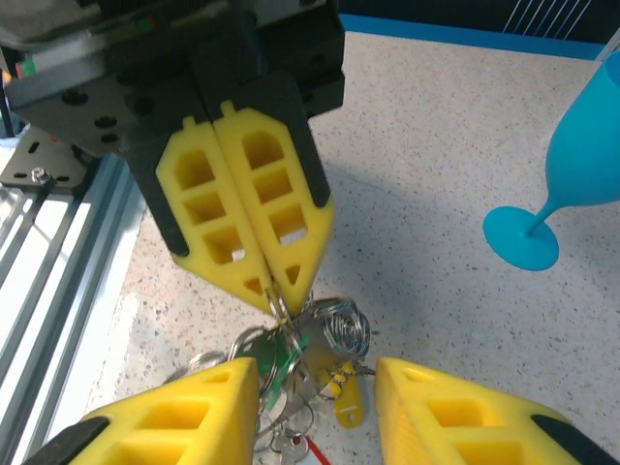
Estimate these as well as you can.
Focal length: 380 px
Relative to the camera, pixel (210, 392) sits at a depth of 7.2 cm.
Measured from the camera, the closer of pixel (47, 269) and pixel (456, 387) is pixel (456, 387).
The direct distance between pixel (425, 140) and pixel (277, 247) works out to 36.4 cm.
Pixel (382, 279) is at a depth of 32.1 cm.
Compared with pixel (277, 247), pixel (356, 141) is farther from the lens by 30.1 cm.
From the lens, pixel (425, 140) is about 43.1 cm away.
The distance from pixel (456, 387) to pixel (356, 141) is 36.8 cm.
